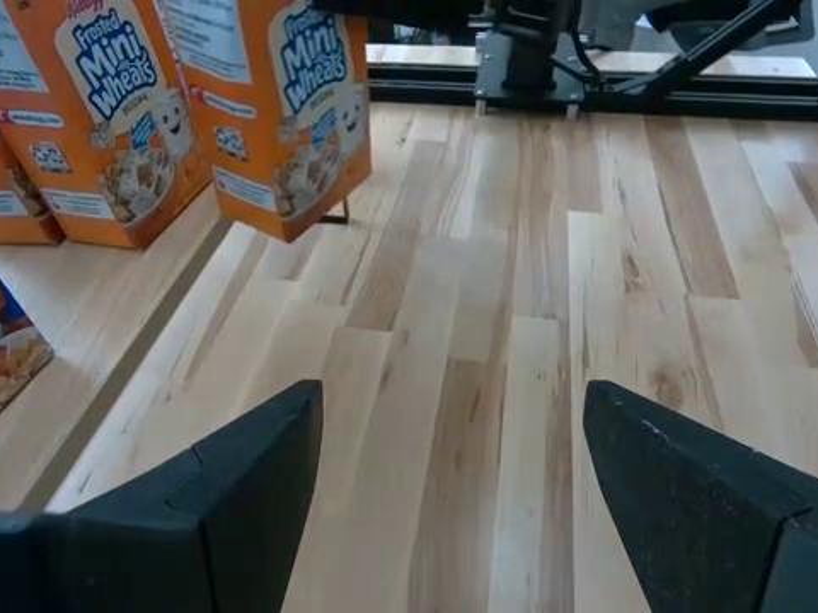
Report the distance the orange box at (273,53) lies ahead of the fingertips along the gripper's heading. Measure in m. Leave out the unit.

0.129

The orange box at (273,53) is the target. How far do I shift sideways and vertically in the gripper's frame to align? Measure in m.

left: 0.062, up: 0.076

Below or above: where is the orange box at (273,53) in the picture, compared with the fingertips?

above

